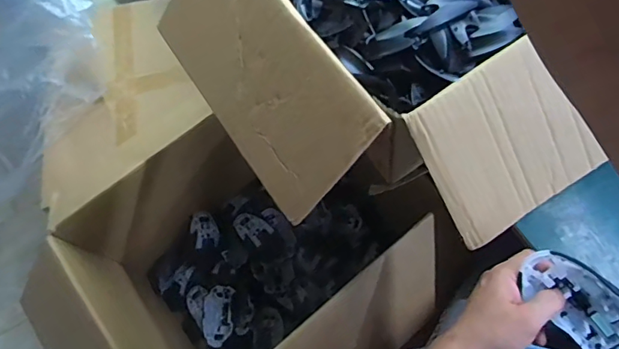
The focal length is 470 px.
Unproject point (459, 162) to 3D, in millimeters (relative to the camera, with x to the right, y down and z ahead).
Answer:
(148, -12, 458)

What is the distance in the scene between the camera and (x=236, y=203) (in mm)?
1050

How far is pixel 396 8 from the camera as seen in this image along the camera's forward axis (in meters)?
0.552

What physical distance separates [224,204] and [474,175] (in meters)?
0.682

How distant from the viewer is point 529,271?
465 mm

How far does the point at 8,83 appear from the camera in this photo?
1004 mm

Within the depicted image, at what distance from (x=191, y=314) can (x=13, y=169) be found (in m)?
0.509

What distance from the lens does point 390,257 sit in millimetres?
694

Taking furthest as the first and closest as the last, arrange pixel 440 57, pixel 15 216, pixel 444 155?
pixel 15 216, pixel 440 57, pixel 444 155

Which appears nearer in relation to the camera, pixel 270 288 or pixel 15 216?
pixel 270 288

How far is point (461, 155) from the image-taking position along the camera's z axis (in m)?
0.456

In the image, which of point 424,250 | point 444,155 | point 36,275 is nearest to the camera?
point 444,155

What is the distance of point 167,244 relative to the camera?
3.283 ft

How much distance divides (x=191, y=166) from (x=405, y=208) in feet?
1.526

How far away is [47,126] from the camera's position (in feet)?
3.221

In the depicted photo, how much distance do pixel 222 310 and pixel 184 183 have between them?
10.77 inches

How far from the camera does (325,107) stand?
475 mm

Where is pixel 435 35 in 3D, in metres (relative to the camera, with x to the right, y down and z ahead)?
(0.147, -0.162, 0.536)

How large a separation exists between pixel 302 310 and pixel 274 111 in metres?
0.573

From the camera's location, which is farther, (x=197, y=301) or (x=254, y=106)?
(x=197, y=301)

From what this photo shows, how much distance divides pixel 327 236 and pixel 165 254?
340 mm

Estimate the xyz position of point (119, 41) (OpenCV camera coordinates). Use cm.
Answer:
(-43.1, -30.3, 108.0)
